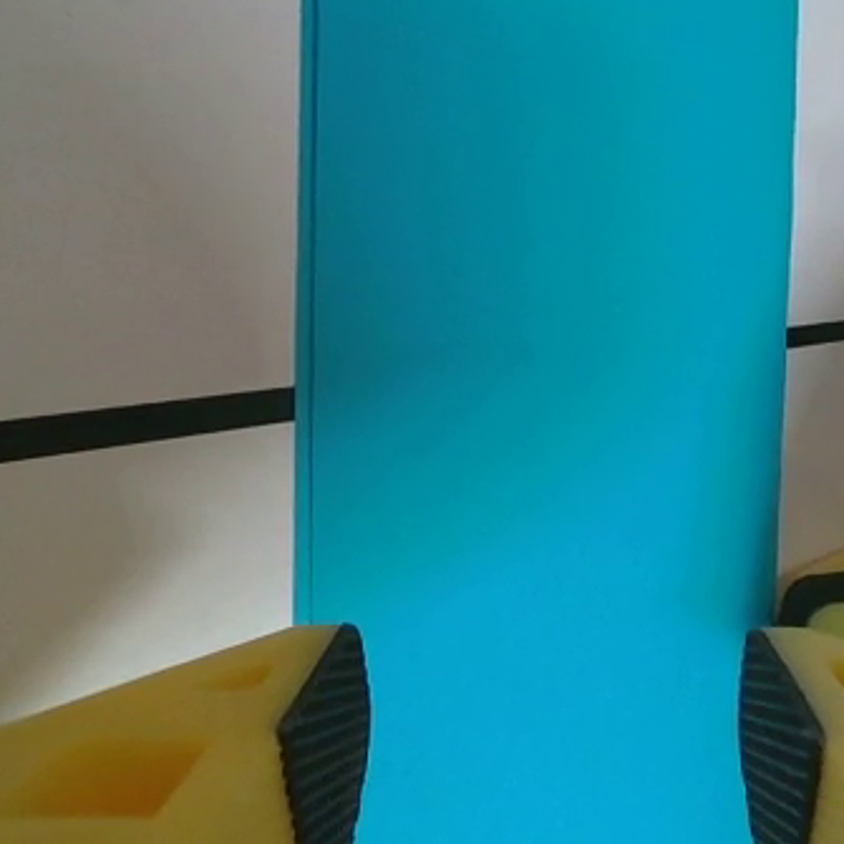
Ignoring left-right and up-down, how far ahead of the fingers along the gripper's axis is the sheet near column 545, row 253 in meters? 0.060 m
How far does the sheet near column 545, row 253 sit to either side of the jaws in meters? 0.001 m to the left
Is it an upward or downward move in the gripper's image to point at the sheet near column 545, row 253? up
